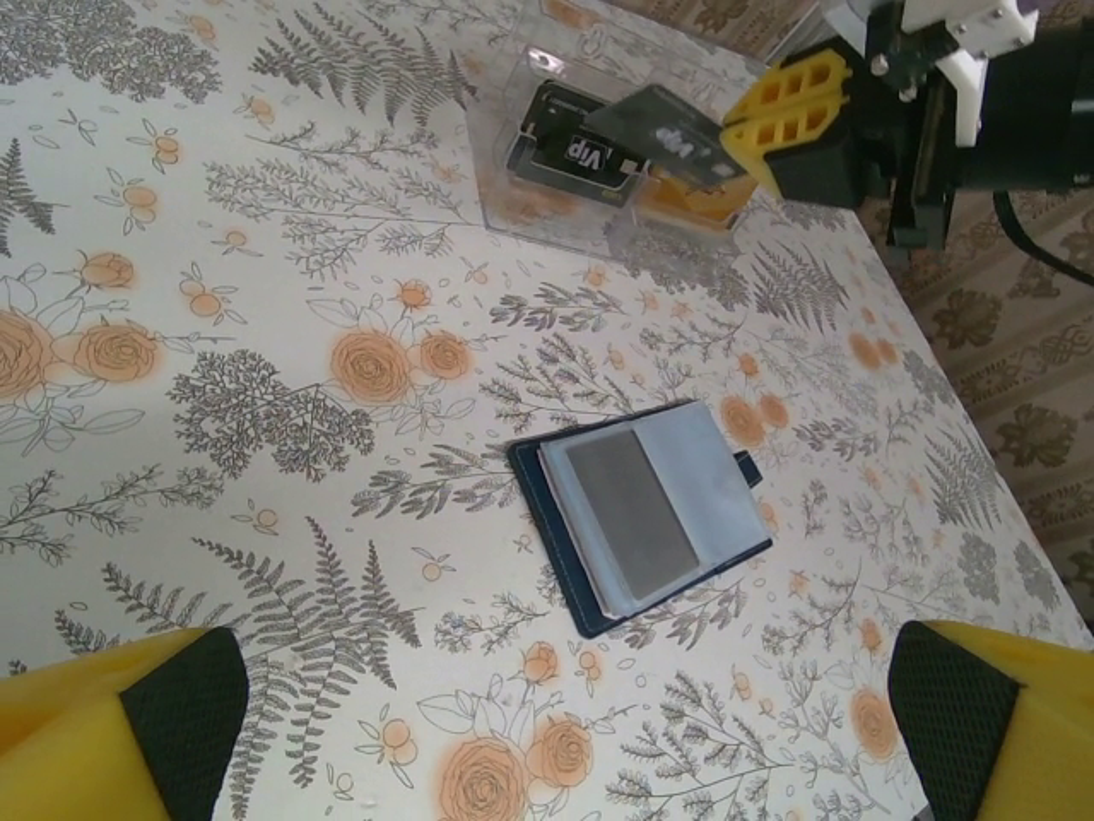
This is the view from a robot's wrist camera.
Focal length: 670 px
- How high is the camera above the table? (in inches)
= 11.0
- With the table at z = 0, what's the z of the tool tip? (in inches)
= 7.7
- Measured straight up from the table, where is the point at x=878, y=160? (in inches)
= 7.5
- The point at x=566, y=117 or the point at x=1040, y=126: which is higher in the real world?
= point at x=1040, y=126
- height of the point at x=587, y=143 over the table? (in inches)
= 2.2
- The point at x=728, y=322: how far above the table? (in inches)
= 0.0
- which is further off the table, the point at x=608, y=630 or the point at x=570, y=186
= point at x=570, y=186
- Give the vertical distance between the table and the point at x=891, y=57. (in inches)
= 9.0
